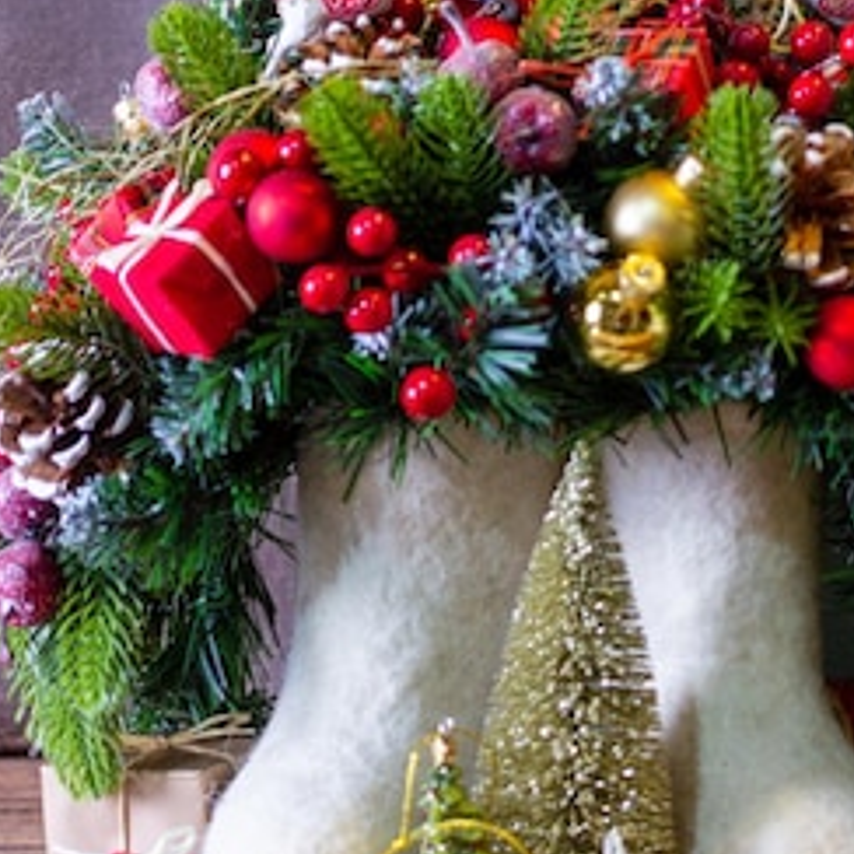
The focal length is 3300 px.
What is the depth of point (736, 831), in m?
1.054
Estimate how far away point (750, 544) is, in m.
1.076
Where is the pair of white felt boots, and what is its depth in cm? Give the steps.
Location: (442, 663)
Endpoints: (274, 712), (827, 705)
Size in the image = sqrt((827 - 274)^2 + (712 - 705)^2) = 553 px
Physical size ≈ 18.0 cm
Distance from the camera = focal length * physical size / size in the image = 3300 * 18.0 / 553 = 107.4 cm
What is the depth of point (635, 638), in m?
1.064
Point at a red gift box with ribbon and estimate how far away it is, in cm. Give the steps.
Location: (176, 267)
Endpoints: (85, 225), (260, 306)
Size in the image = sqrt((260 - 85)^2 + (306 - 225)^2) = 193 px
Physical size ≈ 6.0 cm
Distance from the camera = focal length * physical size / size in the image = 3300 * 6.0 / 193 = 102.6 cm
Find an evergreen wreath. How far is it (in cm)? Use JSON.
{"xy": [579, 313], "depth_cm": 102.3}
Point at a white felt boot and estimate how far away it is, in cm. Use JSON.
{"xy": [754, 705], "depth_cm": 107.1}
